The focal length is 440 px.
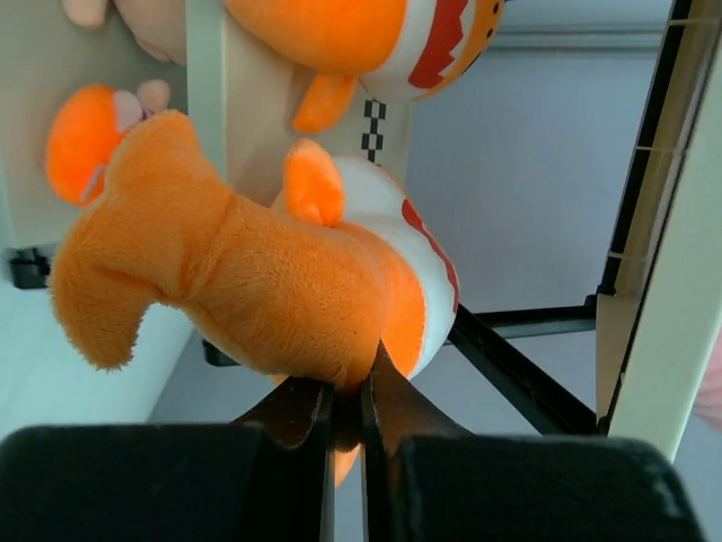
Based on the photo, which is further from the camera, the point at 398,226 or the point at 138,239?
the point at 398,226

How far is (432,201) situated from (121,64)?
0.391m

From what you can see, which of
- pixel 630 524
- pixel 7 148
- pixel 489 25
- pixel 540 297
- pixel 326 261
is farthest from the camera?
pixel 540 297

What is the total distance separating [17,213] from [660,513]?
0.399 metres

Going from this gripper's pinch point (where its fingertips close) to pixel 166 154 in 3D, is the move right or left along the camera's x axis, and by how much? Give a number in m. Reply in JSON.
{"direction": "left", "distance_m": 0.037}

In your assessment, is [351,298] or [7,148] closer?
[351,298]

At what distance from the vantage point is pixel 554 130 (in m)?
0.597

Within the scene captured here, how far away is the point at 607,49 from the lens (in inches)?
22.94

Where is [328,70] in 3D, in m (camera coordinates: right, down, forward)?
(-0.016, -0.103, 0.222)

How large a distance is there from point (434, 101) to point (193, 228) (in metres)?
0.630

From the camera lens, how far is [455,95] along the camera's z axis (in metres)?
0.645

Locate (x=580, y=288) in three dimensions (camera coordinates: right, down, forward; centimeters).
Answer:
(26.7, 1.7, 53.5)

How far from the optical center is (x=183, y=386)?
543 millimetres

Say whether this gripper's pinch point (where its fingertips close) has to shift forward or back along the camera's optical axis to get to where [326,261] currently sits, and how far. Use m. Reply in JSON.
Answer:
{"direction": "back", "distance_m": 0.046}

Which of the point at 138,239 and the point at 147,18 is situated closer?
the point at 138,239

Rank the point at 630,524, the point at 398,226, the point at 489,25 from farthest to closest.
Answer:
the point at 489,25
the point at 398,226
the point at 630,524

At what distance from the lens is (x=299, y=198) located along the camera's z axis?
136 mm

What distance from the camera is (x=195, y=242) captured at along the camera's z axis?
0.089m

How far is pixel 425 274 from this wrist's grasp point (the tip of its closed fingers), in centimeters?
3.9

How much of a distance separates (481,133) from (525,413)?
494mm

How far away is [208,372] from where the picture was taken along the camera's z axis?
0.565 metres

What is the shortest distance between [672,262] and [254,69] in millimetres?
193

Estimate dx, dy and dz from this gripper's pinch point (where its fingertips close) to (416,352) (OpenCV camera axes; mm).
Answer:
(23, 7, 7)

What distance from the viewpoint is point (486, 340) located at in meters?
0.265

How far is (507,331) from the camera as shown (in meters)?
0.319

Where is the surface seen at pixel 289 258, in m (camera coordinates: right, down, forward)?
(-0.016, -0.004, 0.097)

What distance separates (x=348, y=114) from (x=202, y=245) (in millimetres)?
248
